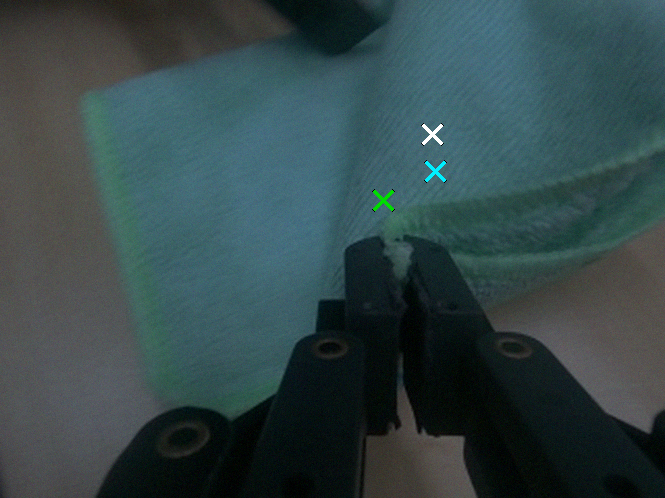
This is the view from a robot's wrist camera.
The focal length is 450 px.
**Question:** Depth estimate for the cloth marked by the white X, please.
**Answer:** Approximately 115 mm.

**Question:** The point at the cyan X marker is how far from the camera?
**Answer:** Somewhere near 110 mm.

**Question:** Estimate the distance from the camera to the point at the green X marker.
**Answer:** The depth is 109 mm.

